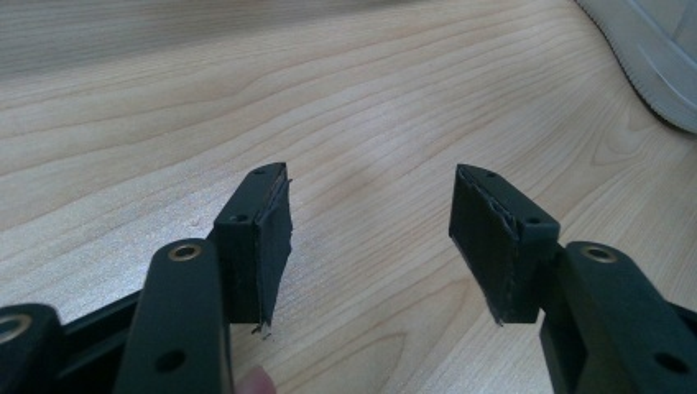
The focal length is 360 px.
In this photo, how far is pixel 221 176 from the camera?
0.14 metres

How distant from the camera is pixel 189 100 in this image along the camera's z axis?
0.15 m

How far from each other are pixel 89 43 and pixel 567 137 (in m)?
0.26

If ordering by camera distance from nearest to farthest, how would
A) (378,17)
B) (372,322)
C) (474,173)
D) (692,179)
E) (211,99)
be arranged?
(474,173)
(372,322)
(211,99)
(378,17)
(692,179)

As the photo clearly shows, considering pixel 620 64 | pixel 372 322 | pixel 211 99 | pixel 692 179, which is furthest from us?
pixel 620 64

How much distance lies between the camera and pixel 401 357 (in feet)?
0.42

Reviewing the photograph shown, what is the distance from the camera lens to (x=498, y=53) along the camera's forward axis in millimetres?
249

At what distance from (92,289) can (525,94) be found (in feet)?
0.83

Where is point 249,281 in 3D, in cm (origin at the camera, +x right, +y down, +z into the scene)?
(-2.2, 1.8, 7.7)

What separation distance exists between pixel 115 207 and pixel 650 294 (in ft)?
0.47

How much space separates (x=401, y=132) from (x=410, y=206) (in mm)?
42

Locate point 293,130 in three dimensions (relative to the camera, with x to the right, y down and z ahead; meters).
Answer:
(-0.025, -0.030, 0.159)

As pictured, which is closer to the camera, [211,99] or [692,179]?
[211,99]

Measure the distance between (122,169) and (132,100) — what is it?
3.2 centimetres

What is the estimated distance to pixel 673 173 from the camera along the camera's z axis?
254 millimetres

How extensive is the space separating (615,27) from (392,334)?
34.8cm

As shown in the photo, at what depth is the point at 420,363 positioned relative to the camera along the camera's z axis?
0.426 feet

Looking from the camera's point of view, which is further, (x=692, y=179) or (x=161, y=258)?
(x=692, y=179)

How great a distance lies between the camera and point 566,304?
7.0 cm

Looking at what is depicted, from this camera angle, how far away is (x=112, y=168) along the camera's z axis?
4.92 inches

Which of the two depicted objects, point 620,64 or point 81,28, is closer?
point 81,28

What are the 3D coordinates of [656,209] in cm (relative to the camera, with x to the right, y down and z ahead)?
(19.7, 0.8, 22.7)

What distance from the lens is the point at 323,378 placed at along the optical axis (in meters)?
0.12
